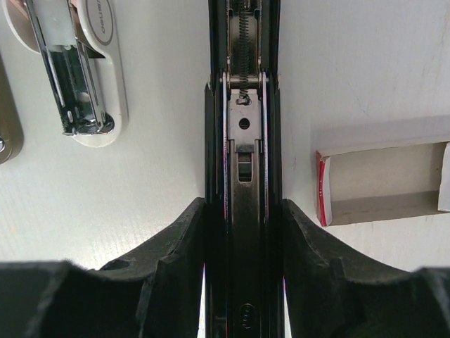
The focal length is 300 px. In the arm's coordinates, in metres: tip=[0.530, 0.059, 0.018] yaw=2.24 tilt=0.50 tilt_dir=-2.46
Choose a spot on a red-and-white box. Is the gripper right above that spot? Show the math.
Red-and-white box: at (394, 179)
Where the gripper would land: (245, 204)
Offset right in the picture ≈ 0.075 m
Offset up in the picture ≈ 0.011 m
Picture right, in the arm's axes = (cos(yaw), sin(yaw)) = (cos(2.24), sin(2.24)) = (-0.620, 0.784)
Picture up, in the arm's axes = (-sin(yaw), cos(yaw)) = (-0.784, -0.620)
Move = offset right × picture right + offset up × picture up = 0.075 × (-0.620, 0.784) + 0.011 × (-0.784, -0.620) = (-0.055, 0.052) m
Goal = tip + move = (0.530, 0.059) + (-0.055, 0.052) = (0.475, 0.111) m
Length of the move = √((-0.055)² + 0.052²) = 0.076 m
Lined up (within 0.02 m)? 0.076 ≥ 0.02, so no
